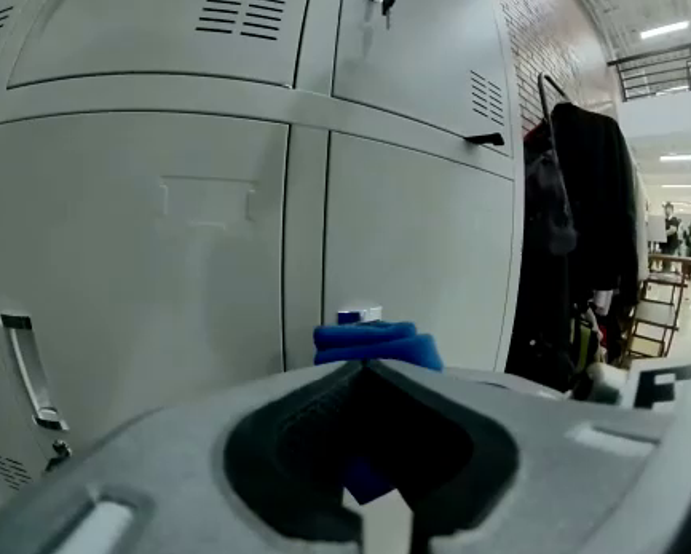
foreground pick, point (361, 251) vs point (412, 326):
Point (412, 326)
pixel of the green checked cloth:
Not found
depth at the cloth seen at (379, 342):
6in
